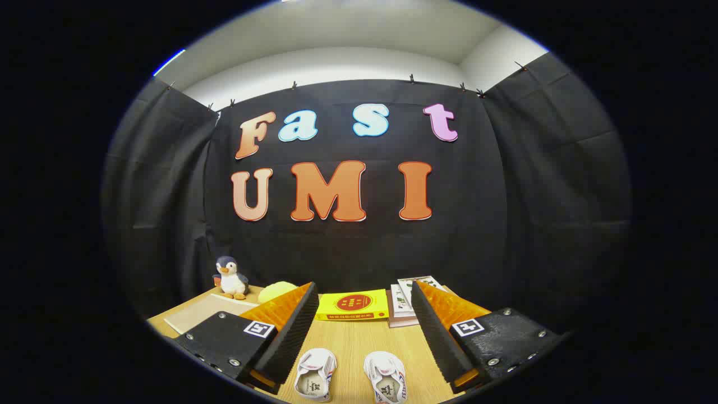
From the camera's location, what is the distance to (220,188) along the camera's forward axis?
83.6 cm

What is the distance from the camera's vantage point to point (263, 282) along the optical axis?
838 mm

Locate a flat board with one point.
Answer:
[202, 311]

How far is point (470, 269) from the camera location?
77.8cm

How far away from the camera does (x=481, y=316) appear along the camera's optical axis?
0.220 feet

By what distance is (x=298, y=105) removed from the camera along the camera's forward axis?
2.678ft

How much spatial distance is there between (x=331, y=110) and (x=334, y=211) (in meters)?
0.601

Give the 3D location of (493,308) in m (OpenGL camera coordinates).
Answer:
(0.775, -0.690, -0.738)

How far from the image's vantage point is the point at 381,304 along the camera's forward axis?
1.735ft

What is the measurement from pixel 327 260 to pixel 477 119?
3.848ft

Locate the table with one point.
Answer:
[350, 348]

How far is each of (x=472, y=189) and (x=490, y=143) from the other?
325mm

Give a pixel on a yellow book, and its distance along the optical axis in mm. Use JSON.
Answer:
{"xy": [352, 306], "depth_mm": 546}

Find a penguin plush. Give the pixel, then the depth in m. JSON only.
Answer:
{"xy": [231, 278], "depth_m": 0.563}

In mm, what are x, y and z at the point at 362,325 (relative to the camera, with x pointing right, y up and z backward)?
(-10, -433, -483)

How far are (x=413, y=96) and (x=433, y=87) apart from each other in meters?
0.181

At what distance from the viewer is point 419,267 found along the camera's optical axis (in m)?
0.811

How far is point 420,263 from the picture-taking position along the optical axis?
81.2 centimetres
